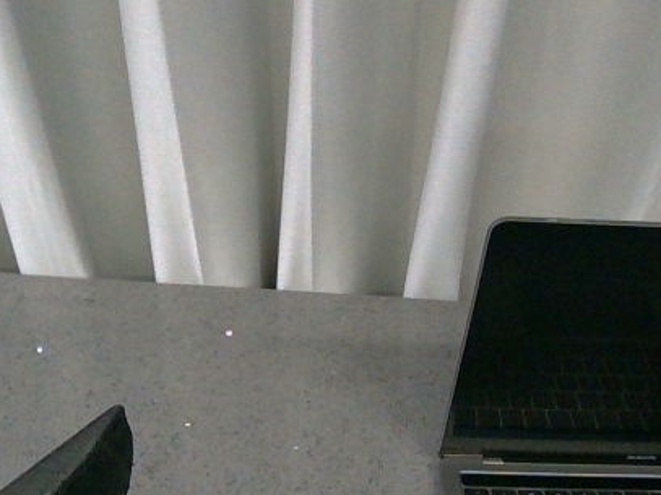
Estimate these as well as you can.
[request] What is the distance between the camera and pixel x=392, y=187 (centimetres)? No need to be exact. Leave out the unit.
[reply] 63
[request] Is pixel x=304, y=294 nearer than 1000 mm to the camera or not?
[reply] yes
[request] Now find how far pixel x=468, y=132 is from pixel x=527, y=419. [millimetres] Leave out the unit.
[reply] 250
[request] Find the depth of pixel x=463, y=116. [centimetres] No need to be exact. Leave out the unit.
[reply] 55
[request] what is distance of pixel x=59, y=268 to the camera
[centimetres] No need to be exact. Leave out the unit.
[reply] 67
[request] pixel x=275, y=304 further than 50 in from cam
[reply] no
